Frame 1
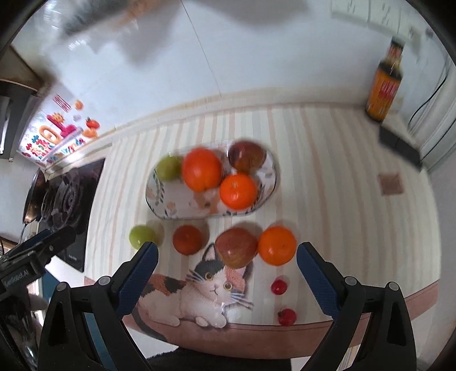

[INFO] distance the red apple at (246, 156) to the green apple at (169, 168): 6.3 inches
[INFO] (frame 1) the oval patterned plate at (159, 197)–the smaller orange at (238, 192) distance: 7.4 inches
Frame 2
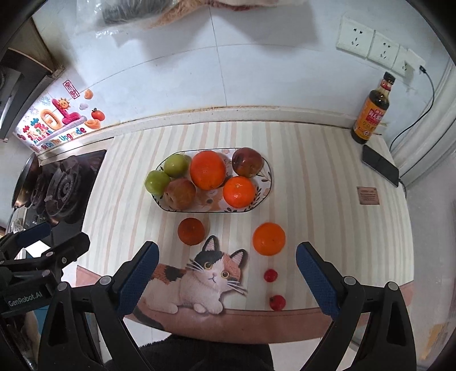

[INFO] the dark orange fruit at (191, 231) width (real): 2.2 inches
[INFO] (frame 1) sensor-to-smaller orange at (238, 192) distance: 11.1 inches
